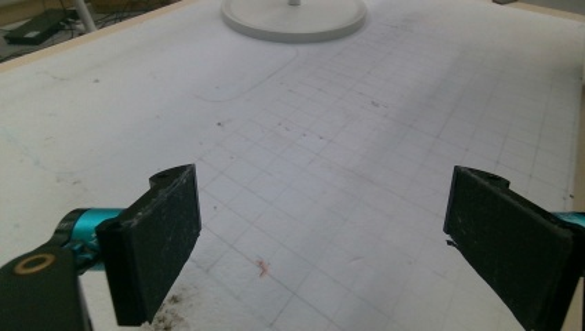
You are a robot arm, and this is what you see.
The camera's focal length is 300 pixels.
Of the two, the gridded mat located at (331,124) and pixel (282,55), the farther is pixel (282,55).
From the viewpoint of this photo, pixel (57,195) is 20.7 cm away.
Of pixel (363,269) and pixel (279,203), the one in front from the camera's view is pixel (363,269).
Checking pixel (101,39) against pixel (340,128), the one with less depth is pixel (340,128).
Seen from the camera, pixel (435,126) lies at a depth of 26.6 cm.
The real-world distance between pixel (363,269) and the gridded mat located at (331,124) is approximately 13.2 cm.
